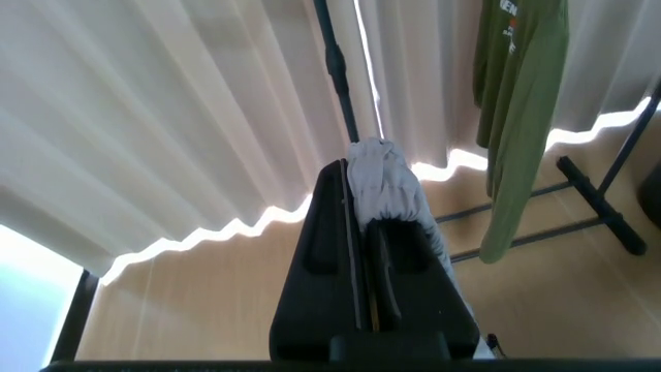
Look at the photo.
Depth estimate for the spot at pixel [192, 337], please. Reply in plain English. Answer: The camera sees the spot at pixel [192, 337] at a depth of 1.23 m.
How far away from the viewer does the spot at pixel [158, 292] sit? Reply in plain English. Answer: The scene depth at the spot at pixel [158, 292] is 1.37 m.
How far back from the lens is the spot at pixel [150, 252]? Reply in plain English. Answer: The camera sees the spot at pixel [150, 252] at a depth of 1.44 m.
